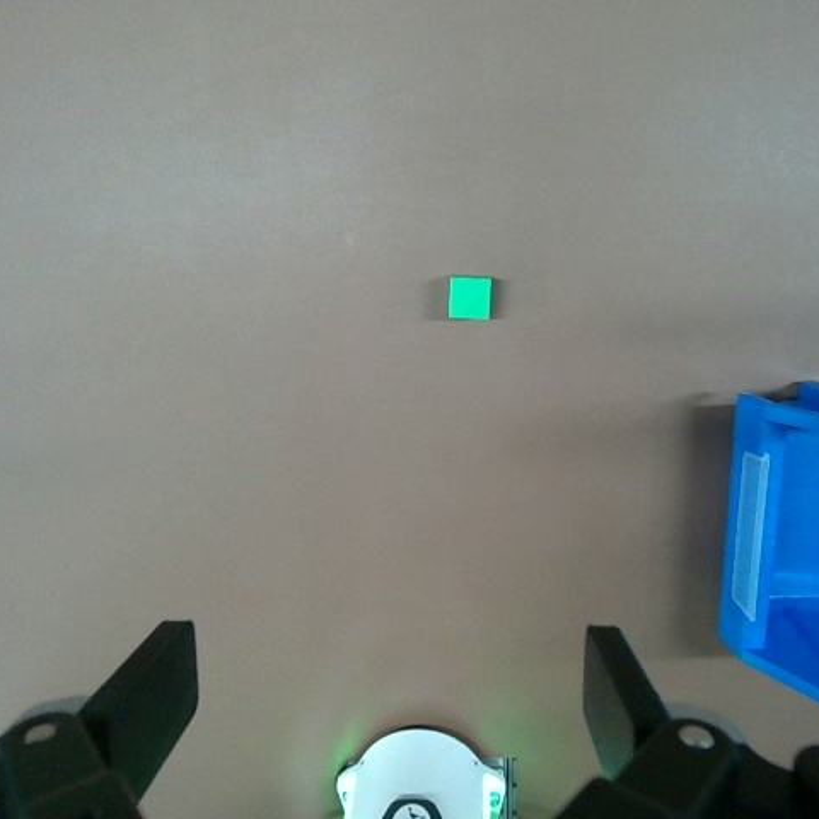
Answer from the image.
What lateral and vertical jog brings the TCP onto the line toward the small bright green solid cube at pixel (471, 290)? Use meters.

Right: 0.043 m; up: 0.134 m

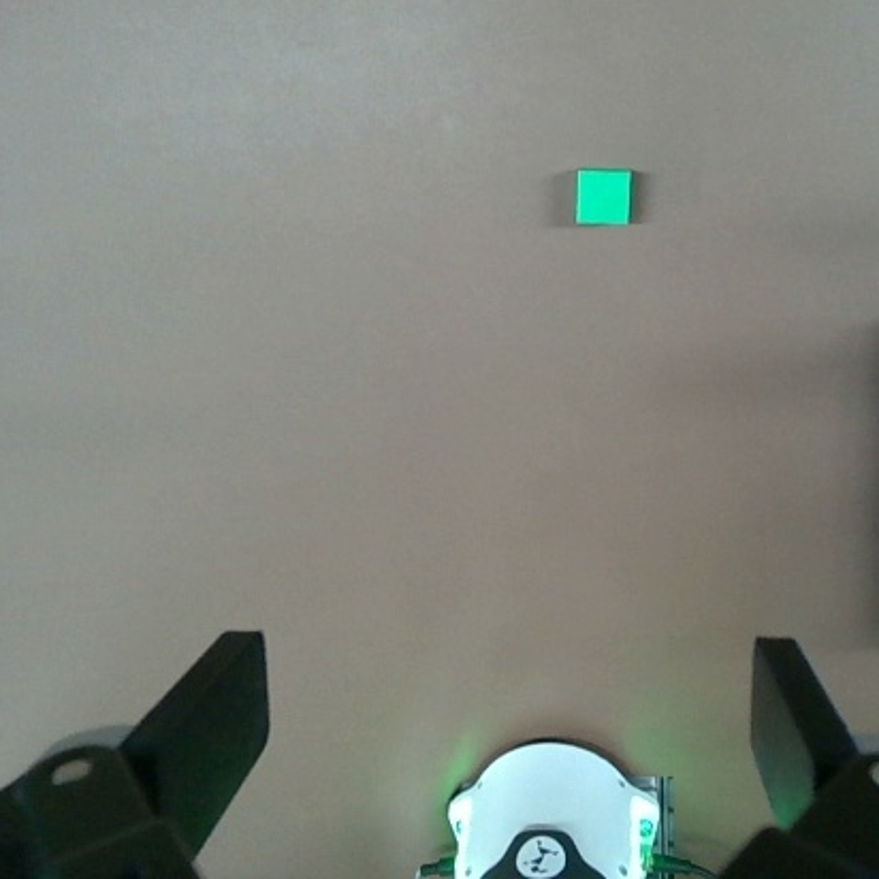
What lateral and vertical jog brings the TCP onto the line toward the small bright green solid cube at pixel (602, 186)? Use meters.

Right: 0.036 m; up: 0.154 m

